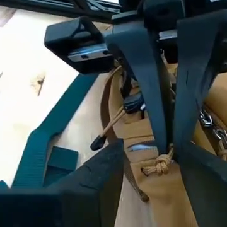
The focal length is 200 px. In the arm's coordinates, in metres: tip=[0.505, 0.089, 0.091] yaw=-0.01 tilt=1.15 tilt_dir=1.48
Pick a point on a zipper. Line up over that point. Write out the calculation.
Zipper: pixel (213, 129)
Spot straight below the gripper: (146, 163)
Gap right in the picture ~ 0.058 m
Gap up in the picture ~ 0.040 m
Picture right, in the arm's axes = (cos(yaw), sin(yaw)) = (cos(-0.01), sin(-0.01)) = (1.000, -0.010)
Picture up, in the arm's axes = (-sin(yaw), cos(yaw)) = (0.010, 1.000)
Move = gap right * picture right + gap up * picture up = 0.058 * (1.000, -0.010) + 0.040 * (0.010, 1.000) = (0.058, 0.039) m
Goal = tip + move = (0.505, 0.089) + (0.058, 0.039) = (0.563, 0.128) m
Length of the move = sqrt(0.058**2 + 0.039**2) = 0.070 m
Lined up before the move (within 0.02 m)? 0.070 >= 0.02, so no
